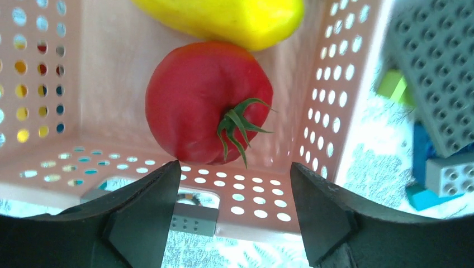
**If the photo were a map with north at the top, would the red tomato at (209, 90) be south of the yellow mango?**
yes

**As a diptych made by cutting this image in two, which panel shows the part of the basket at (84, 47), right or left?**
left

